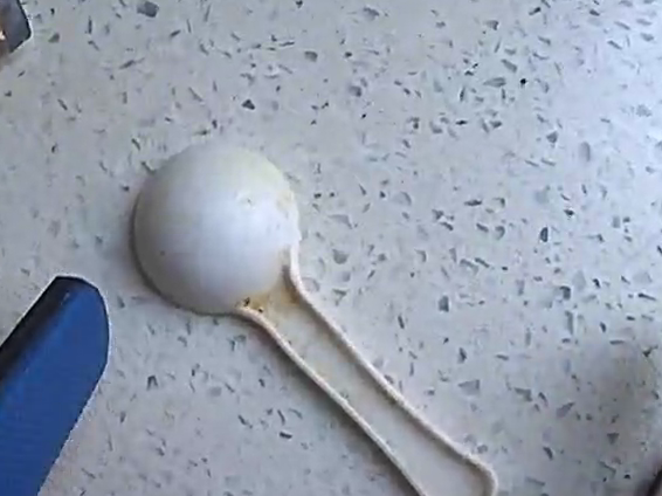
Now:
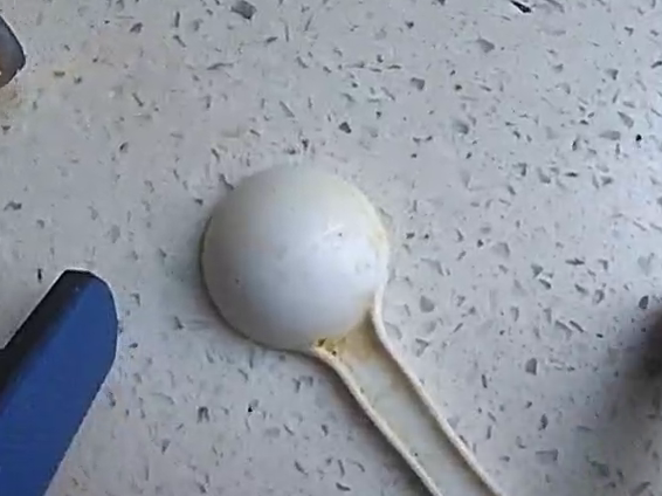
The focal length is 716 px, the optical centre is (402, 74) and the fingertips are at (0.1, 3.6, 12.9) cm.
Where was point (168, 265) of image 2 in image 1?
[105, 249]
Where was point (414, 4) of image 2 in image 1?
out of view
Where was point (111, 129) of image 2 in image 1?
[42, 133]
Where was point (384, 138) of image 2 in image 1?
[284, 110]
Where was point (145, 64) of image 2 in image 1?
[66, 71]
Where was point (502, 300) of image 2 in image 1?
[408, 245]
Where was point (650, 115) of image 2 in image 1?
[533, 59]
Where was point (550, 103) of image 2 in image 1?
[435, 59]
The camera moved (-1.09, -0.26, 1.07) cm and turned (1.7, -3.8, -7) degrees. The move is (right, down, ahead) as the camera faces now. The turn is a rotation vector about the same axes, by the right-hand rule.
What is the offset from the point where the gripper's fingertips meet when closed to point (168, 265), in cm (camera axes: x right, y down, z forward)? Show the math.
In image 1: (105, 249)
Lens distortion: large, but it mostly cancels out here
Corrected for the turn = (105, 249) rotated by (-1.7, 3.8, 7) degrees = (138, 233)
Shift in y = 233 − 265 = -32 px
Pixels from centre = 233 − 74 = 159 px
Depth = (focal length × move down − pixels from centre × move ahead) ÷ shift = (716 × (-0.26) − 159 × 1.07) ÷ (-32) = (-186.16 − 170.13) ÷ (-32) = -356.29 ÷ (-32) = 11.1 cm
Right of the camera ≈ -3.9 cm
Down from the camera ≈ 3.1 cm
From the fingertips = (right, down, depth) − fingertips = (-3.9, 3.1, 11.1) − (0.1, 3.6, 12.9) = (-4.0, -0.5, -1.8) cm
Between the fingers? maybe
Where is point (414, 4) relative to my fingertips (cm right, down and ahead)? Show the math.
In image 1: out of view, so can't triangulate
Depth ≈ 13.3 cm
Right of the camera = (x − centre x) × depth ÷ focal length = (414 − 402) × 13.3 ÷ 716 = 0.2 cm
Down from the camera = (y − centre y) × depth ÷ focal length = (4 − 74) × 13.3 ÷ 716 = -1.3 cm
From the fingertips = (right, down, depth) − fingertips = (0.2, -1.3, 13.3) − (0.1, 3.6, 12.9) = (0.1, -4.9, 0.4) cm
Between the fingers? no
